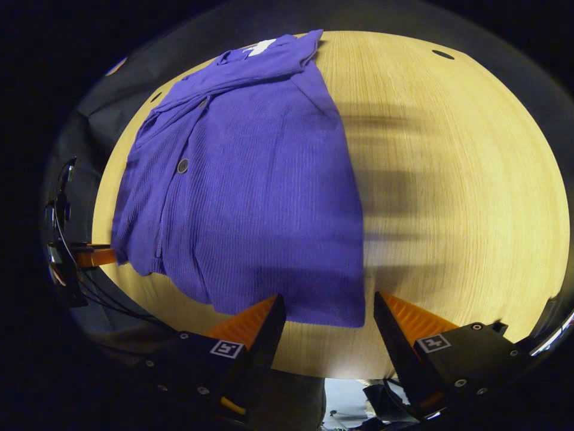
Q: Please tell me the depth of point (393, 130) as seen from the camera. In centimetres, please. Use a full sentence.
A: Point (393, 130) lies at roughly 14.6 cm from the camera.
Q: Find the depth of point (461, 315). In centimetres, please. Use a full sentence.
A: The distance between the camera and point (461, 315) comes out to 9.2 cm.
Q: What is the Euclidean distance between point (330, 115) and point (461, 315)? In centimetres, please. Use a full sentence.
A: The segment joining point (330, 115) and point (461, 315) has a length of 24.4 cm.
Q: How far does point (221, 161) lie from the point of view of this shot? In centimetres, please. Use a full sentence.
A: The camera depth at point (221, 161) is 17.7 cm.
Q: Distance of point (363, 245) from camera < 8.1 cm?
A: No
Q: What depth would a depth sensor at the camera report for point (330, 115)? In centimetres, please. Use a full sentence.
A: Measured from the camera, point (330, 115) is 15.5 cm away.
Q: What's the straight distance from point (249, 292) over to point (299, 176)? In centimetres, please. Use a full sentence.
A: The real-world distance between point (249, 292) and point (299, 176) is approximately 11.4 cm.
